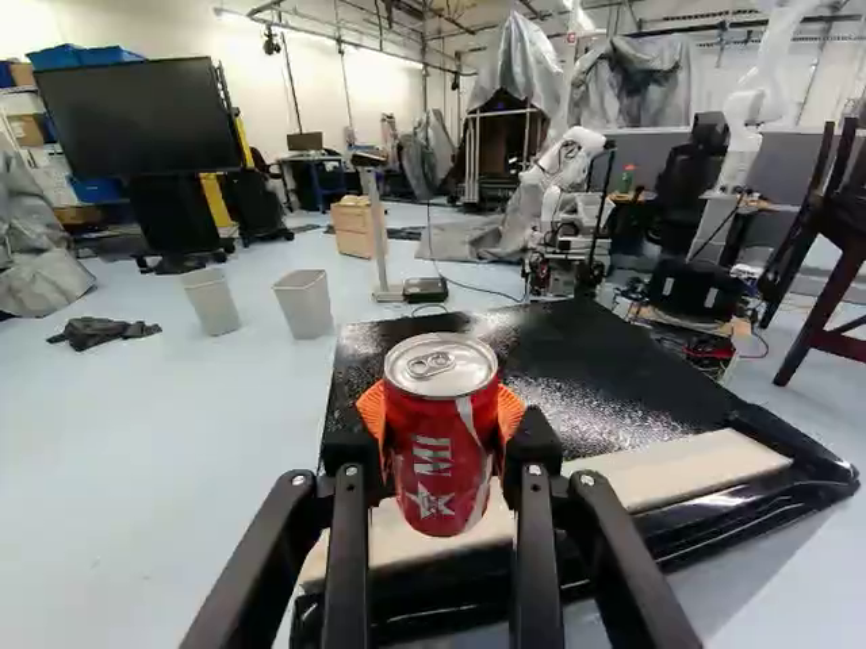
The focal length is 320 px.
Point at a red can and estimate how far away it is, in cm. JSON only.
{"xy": [430, 358], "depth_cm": 16.3}
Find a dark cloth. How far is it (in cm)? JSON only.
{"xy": [88, 331], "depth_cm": 211.8}
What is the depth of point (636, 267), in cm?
299.5
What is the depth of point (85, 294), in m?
3.02
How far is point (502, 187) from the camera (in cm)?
535.0
